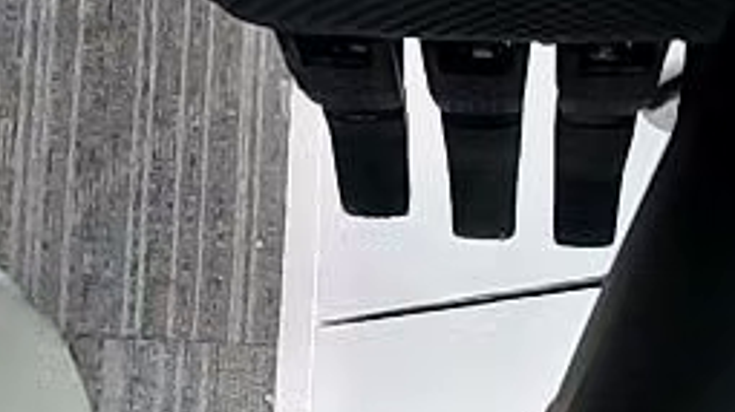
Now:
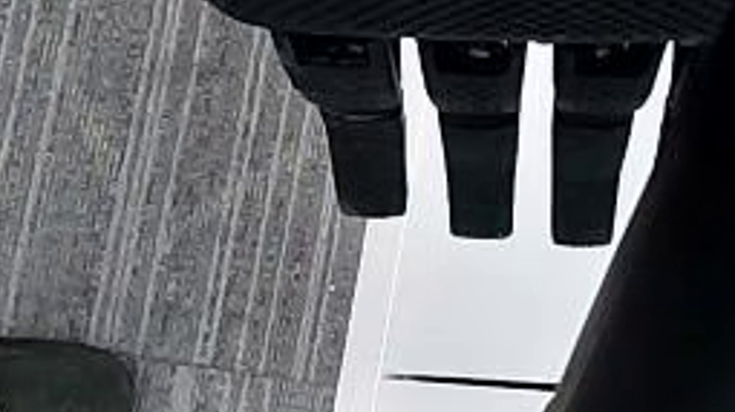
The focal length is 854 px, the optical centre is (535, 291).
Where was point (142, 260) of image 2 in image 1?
[52, 234]
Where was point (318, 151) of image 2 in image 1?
[228, 105]
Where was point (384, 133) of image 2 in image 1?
on the gripper
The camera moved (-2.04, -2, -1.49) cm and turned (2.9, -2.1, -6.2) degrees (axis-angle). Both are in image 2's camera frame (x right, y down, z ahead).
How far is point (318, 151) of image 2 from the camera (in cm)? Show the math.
In image 1: (228, 105)
Lens distortion: small
Without the rotation = (228, 105) rotated by (-2.9, 2.1, 6.2) degrees = (285, 122)
Shift in x = 285 − 318 = -33 px
Pixels from centre = 285 − 535 = -250 px
Depth = (focal length × move right − pixels from centre × move ahead) ÷ shift = (854 × (-2.04) − (-250) × (-1.49)) ÷ (-33) = (-1742.16 − 372.5) ÷ (-33) = -2114.66 ÷ (-33) = 64.1 cm
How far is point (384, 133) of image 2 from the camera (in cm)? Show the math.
In image 1: it moves with the camera, so can't triangulate
Estimated depth ≈ 14.6 cm
